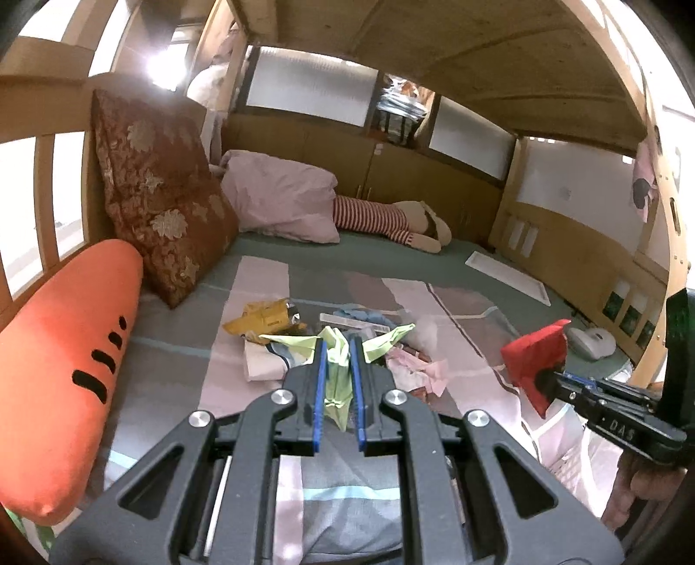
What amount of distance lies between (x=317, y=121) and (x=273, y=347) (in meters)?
1.40

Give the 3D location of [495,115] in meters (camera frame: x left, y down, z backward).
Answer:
(-1.028, -1.071, -1.262)

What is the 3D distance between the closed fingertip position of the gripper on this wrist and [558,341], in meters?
0.16

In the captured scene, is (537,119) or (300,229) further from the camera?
(537,119)

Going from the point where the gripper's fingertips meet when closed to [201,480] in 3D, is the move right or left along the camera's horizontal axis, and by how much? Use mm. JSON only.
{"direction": "left", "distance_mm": 31}

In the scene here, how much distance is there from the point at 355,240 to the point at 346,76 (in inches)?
40.99

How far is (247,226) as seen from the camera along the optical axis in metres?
0.87

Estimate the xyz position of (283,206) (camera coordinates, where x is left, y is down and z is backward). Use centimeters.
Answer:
(19.5, -26.6, -92.7)

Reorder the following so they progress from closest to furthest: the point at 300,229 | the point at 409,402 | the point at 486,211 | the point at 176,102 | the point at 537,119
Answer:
1. the point at 409,402
2. the point at 176,102
3. the point at 300,229
4. the point at 537,119
5. the point at 486,211

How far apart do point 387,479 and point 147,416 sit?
30.6 centimetres

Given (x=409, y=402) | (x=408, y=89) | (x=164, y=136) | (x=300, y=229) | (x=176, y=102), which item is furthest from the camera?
(x=408, y=89)

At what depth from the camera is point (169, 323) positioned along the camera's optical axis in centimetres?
40.1

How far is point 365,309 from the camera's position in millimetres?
612

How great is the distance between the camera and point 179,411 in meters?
0.27

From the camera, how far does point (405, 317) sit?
0.61 meters

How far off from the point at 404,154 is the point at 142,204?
1.43 metres

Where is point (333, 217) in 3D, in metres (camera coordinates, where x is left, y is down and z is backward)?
(0.018, -0.274, -1.144)

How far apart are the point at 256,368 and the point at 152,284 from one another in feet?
0.99

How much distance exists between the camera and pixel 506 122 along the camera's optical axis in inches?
51.21

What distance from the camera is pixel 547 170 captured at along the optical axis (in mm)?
1283

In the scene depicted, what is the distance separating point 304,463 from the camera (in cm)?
25.7

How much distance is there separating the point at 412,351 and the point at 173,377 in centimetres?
40.9

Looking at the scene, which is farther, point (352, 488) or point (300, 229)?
point (300, 229)

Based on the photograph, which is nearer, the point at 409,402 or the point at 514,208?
the point at 409,402

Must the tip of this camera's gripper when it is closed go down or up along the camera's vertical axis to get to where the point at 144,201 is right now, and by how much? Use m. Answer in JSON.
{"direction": "up", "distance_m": 0.185}

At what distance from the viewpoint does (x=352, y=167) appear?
1.43 m

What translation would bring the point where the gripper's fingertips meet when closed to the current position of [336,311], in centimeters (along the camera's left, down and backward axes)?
(0.2, 2.9, -41.8)
